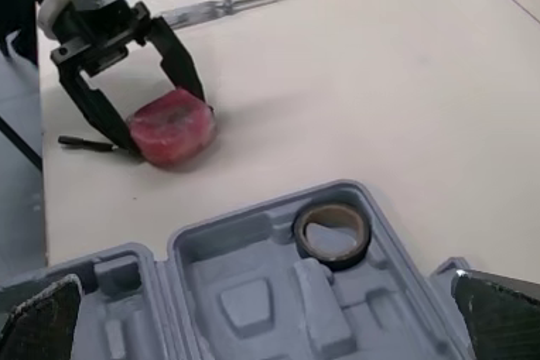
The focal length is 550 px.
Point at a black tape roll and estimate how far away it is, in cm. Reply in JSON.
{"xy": [334, 216], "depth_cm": 32.5}
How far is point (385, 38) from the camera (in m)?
0.437
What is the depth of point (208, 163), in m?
0.385
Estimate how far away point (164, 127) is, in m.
0.386
